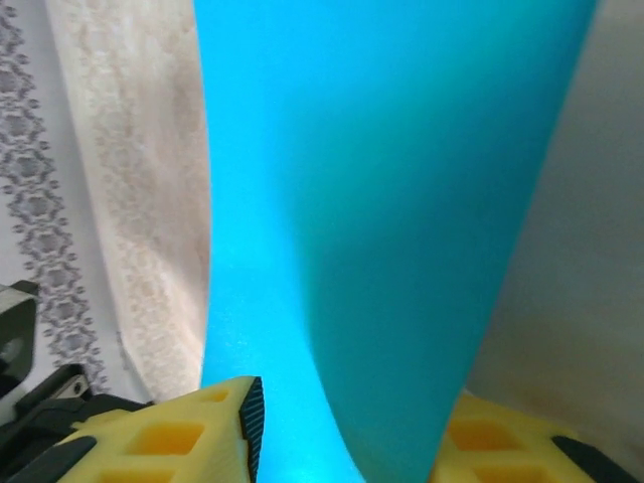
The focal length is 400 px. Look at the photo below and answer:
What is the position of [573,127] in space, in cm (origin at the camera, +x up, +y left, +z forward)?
(2.0, -4.3, 6.7)

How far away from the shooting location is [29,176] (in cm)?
58.7

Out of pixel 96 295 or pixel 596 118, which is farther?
pixel 96 295

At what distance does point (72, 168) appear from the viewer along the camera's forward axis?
616 millimetres

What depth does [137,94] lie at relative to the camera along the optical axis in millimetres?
274

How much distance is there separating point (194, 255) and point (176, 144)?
6.7cm

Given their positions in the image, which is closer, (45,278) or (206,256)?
(206,256)

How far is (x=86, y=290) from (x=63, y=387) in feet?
1.770

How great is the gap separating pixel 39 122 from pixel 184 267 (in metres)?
0.489

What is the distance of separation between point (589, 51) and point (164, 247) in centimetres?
29.7

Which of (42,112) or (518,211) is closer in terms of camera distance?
(518,211)

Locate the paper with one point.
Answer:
(392,201)

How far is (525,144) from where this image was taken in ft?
0.226

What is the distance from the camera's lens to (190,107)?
0.656 feet

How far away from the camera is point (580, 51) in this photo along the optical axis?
6.3cm

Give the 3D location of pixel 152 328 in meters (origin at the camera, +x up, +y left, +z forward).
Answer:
(-0.090, 0.184, 0.427)

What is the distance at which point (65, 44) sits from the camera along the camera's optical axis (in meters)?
0.480

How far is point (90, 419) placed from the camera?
17.0cm
